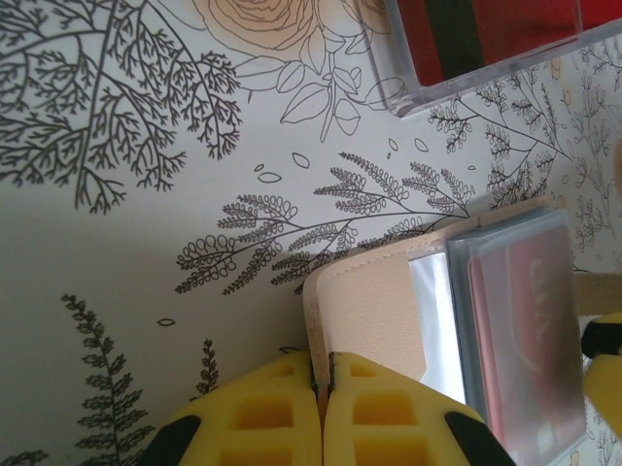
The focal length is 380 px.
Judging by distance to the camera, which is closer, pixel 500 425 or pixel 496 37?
pixel 496 37

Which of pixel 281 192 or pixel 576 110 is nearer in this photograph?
pixel 281 192

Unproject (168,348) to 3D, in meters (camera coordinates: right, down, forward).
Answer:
(-0.030, 0.023, 0.077)

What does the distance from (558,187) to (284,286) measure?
0.16 metres

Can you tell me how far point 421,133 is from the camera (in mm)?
123

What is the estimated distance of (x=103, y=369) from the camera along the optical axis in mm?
70

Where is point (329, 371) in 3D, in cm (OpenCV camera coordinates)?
(0.3, 2.9, 7.9)

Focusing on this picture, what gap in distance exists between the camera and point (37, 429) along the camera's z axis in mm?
65

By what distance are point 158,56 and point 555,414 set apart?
175 millimetres

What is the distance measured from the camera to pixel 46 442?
0.214 feet

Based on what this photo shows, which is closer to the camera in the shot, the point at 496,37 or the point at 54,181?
the point at 54,181

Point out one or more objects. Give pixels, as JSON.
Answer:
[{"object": "clear hard-plastic box", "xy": [408, 87]}]

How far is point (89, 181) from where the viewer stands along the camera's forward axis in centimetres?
6.9

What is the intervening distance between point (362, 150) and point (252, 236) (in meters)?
0.04

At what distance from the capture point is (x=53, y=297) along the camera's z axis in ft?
0.22

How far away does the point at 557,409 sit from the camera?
143 millimetres

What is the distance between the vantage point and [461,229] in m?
0.13

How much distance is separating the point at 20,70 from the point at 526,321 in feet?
0.50
